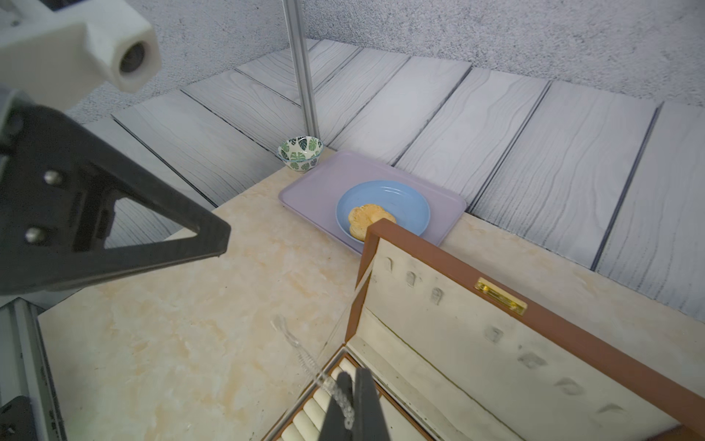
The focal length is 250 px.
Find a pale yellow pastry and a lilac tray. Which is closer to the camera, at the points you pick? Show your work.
Pale yellow pastry: pixel (365, 215), depth ~ 48.8 cm
Lilac tray: pixel (312, 196), depth ~ 58.2 cm
Depths: 48.8 < 58.2
Closer to the camera: pale yellow pastry
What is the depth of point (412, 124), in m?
0.565
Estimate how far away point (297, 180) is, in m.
0.621
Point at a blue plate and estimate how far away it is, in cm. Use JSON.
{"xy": [395, 196], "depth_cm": 55.8}
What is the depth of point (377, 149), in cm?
64.3
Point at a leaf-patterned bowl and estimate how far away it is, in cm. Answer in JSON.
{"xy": [299, 150], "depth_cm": 69.6}
